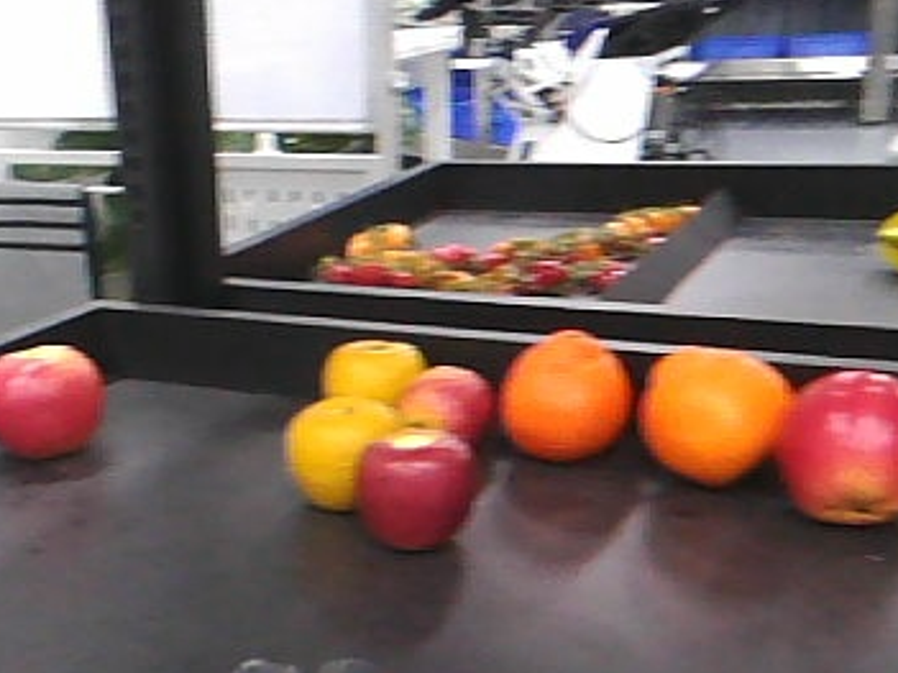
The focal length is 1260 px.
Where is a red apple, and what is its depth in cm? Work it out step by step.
Position in the image: (860, 449)
Endpoints: (860, 372), (860, 523)
Span in pixels = 523 - 372 = 151 px
Real span ≈ 9.5 cm
Distance = focal length * real span / span in pixels = 1260 * 9.5 / 151 = 79.3 cm
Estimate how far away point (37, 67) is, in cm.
210.3
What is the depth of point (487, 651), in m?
0.69
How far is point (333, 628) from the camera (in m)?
0.73
